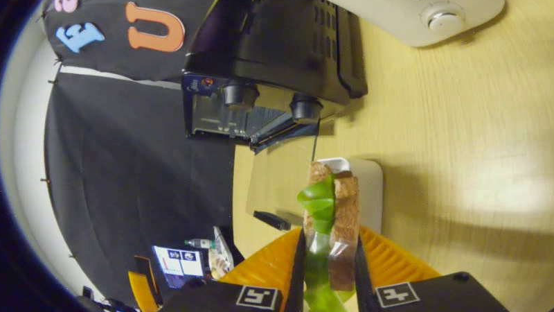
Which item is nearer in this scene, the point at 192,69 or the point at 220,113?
the point at 192,69

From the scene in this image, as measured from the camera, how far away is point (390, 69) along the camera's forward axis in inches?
8.21

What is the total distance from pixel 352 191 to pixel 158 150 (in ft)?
4.513

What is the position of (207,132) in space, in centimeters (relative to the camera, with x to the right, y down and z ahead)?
(-15.6, -5.5, 47.5)

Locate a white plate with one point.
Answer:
(369, 190)

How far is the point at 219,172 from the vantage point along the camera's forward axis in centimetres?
133.2

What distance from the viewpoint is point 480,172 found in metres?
0.114

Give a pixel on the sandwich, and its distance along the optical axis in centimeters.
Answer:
(332, 218), 12.6 centimeters

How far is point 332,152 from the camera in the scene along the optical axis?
0.978 feet

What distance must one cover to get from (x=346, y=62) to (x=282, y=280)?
0.242 metres

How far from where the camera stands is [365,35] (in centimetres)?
24.8

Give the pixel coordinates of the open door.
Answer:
(275, 176)

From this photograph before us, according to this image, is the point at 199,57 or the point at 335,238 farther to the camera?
the point at 199,57

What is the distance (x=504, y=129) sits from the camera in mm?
96

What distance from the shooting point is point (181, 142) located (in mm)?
1206

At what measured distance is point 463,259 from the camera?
11.1 cm

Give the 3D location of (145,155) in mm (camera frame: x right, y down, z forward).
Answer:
(-861, 15, 1255)

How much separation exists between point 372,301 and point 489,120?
0.537 feet

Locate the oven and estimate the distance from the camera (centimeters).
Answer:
(275, 51), 19.1 centimeters

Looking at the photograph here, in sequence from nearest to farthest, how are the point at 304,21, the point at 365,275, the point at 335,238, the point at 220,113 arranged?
the point at 365,275, the point at 335,238, the point at 304,21, the point at 220,113

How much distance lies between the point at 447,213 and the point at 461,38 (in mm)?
182
